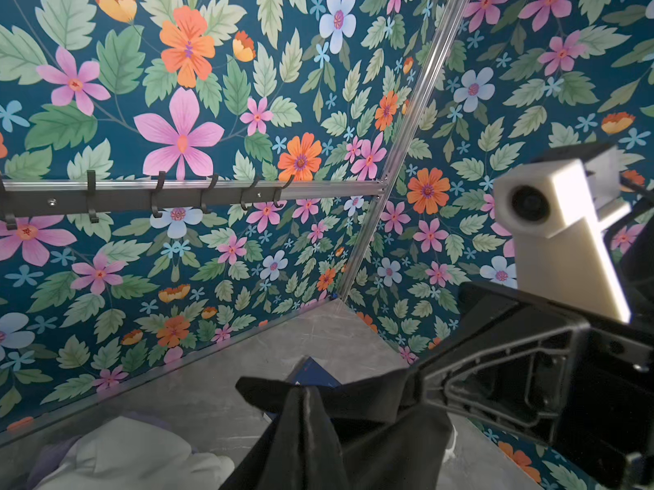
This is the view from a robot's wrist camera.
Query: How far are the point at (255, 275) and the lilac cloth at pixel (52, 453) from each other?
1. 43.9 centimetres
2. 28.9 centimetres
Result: 1
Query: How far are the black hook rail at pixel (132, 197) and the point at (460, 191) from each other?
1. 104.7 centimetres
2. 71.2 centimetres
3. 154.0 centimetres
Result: 2
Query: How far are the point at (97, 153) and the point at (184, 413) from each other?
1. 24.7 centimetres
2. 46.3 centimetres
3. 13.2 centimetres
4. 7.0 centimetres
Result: 2
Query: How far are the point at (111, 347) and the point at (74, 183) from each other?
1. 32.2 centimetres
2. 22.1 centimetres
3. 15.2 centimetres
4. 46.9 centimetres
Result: 1
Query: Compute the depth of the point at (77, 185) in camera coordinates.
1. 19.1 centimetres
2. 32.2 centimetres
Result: 2
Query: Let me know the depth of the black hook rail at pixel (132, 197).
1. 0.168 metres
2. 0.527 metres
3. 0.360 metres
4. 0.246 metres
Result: 3
